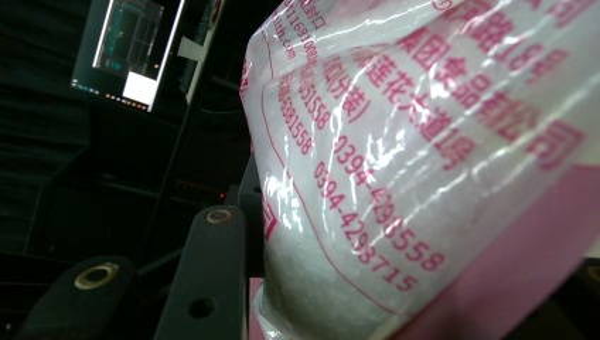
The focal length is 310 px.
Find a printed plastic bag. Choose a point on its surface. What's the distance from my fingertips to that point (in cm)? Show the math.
Where the fingertips would meet: pixel (327, 175), depth: about 11.2 cm
Printed plastic bag: pixel (419, 101), depth: about 5.6 cm
Ahead = object depth - fingertip depth = 5.6 - 11.2 = -5.6 cm
Right of the fingertips: about 1.2 cm
Down from the fingertips: about -1.5 cm
Straight-line distance = sqrt(ahead^2 + right^2 + down^2) = sqrt((-5.6)^2 + 1.2^2 + (-1.5)^2) = 5.9 cm
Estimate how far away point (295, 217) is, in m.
0.072
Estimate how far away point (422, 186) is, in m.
0.055
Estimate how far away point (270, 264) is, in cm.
7.9
